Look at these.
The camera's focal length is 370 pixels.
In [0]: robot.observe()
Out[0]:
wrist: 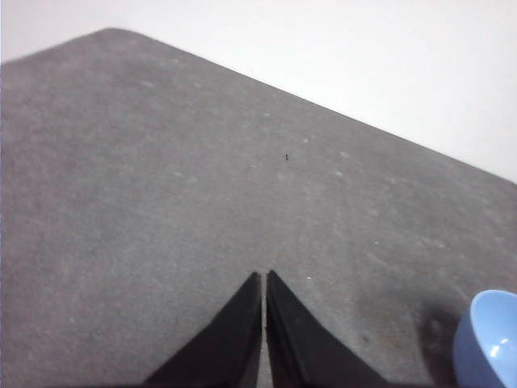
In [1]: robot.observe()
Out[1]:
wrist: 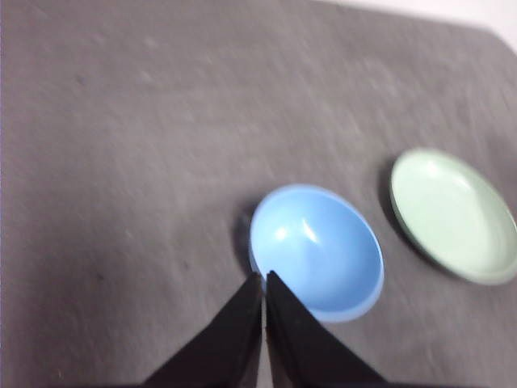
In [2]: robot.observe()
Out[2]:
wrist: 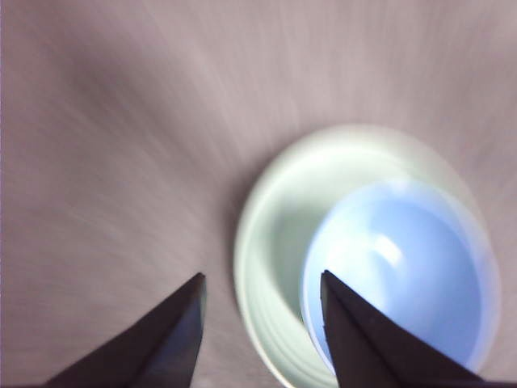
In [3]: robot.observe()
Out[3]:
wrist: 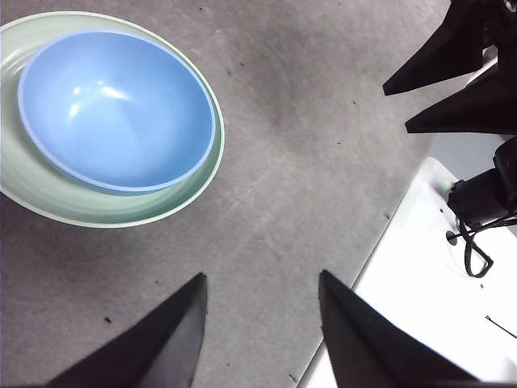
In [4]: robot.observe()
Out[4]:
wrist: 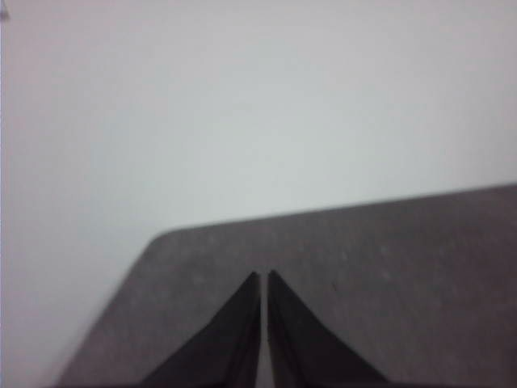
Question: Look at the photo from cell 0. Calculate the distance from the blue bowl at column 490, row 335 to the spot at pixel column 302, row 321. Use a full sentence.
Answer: From the blue bowl at column 490, row 335 to the spot at pixel column 302, row 321 it is 11.2 in.

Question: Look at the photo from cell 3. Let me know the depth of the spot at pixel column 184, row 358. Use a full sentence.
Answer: The camera depth at the spot at pixel column 184, row 358 is 3.8 in.

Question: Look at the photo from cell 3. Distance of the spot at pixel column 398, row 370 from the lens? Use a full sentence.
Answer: The camera sees the spot at pixel column 398, row 370 at a depth of 2.7 in.

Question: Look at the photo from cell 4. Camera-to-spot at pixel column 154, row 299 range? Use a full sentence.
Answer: Along the camera's viewing axis, the spot at pixel column 154, row 299 is 22.3 in out.

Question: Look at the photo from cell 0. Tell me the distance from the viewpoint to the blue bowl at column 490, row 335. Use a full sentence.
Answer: The distance from the camera to the blue bowl at column 490, row 335 is 11.7 in.

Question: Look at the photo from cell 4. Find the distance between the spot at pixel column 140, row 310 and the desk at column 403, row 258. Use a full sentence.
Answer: The spot at pixel column 140, row 310 and the desk at column 403, row 258 sit about 16.1 in from each other.

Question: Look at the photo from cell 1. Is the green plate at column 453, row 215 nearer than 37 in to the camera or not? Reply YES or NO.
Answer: YES

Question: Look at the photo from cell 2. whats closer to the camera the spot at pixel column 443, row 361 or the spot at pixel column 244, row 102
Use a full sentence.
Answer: Measured from the camera, the closer of the spot at pixel column 443, row 361 and the spot at pixel column 244, row 102 is the spot at pixel column 443, row 361.

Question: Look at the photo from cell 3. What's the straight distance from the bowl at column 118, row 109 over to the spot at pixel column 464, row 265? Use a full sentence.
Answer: distance from the bowl at column 118, row 109 to the spot at pixel column 464, row 265 is roughly 17.6 in

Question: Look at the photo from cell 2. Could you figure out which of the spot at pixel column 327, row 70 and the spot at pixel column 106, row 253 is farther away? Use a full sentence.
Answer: Comparing the spot at pixel column 327, row 70 with the spot at pixel column 106, row 253, the object at greater depth is the spot at pixel column 327, row 70.

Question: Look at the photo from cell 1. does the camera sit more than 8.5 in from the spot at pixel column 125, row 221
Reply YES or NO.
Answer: YES

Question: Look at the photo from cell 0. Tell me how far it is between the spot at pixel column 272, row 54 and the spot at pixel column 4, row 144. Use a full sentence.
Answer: Measured point to point, the spot at pixel column 272, row 54 and the spot at pixel column 4, row 144 are 19.3 in apart.

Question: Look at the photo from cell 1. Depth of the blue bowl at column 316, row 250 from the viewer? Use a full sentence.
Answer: The distance between the lens and the blue bowl at column 316, row 250 is 15.6 in.

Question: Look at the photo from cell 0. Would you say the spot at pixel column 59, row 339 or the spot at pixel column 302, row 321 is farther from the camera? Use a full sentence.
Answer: Of the two, the spot at pixel column 59, row 339 and the spot at pixel column 302, row 321, the farther is the spot at pixel column 59, row 339.

